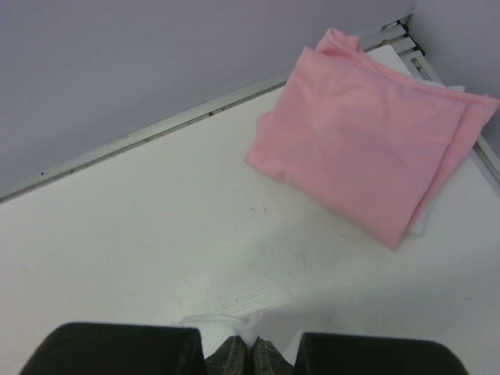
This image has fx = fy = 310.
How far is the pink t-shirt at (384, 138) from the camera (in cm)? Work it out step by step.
Physical size ≈ 22.8 cm
Edge pixels: (287, 81), (450, 177)
Size in the image = √((450 − 287)² + (177 − 81)²) = 189 px
Distance = focal length × physical size ÷ size in the image = 310 × 22.8 ÷ 189 = 37.4 cm
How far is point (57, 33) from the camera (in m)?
0.338
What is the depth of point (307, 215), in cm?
37.2
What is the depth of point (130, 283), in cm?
39.7
